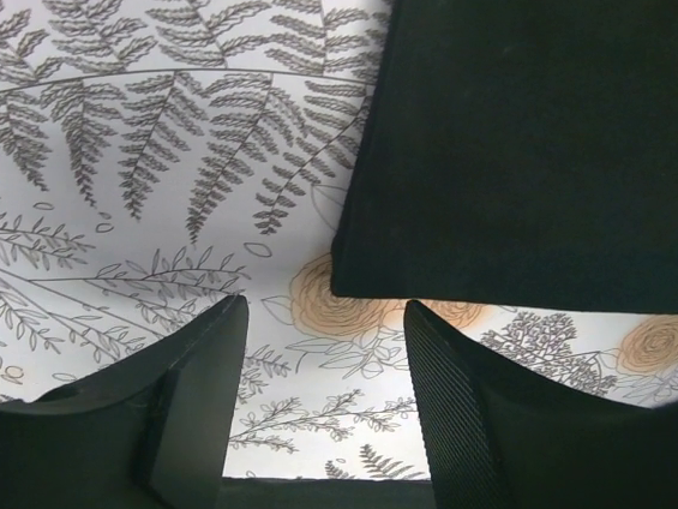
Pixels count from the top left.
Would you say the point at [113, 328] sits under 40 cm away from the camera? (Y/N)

Y

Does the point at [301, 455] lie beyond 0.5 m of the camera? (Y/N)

N

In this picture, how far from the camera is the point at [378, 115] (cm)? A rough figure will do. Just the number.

13

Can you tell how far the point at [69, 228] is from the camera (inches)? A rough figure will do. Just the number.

5

